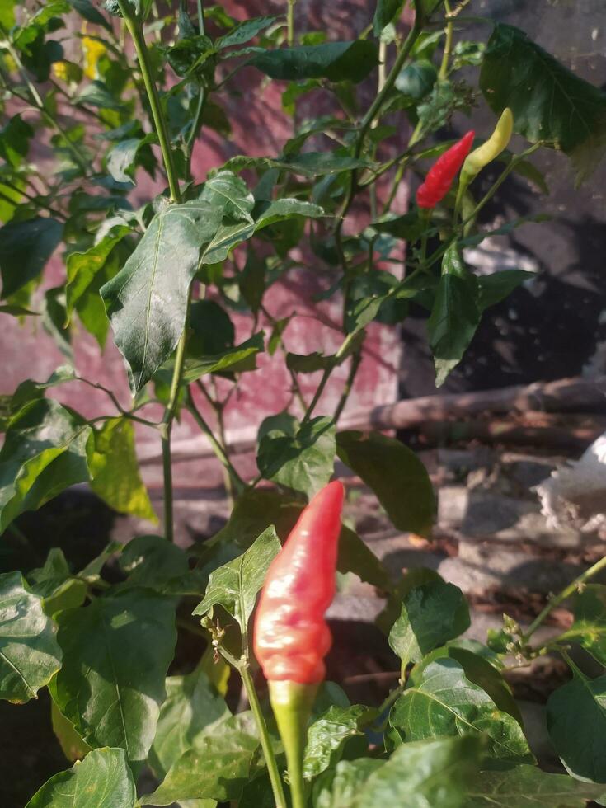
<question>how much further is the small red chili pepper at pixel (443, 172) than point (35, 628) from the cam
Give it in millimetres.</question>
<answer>47 mm</answer>
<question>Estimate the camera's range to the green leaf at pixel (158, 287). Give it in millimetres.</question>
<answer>238 mm</answer>
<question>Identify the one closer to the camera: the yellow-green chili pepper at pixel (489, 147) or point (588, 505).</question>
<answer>The yellow-green chili pepper at pixel (489, 147)</answer>
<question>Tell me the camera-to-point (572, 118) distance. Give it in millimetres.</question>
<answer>283 mm</answer>
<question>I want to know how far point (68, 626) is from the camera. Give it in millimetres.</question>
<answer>287 mm</answer>
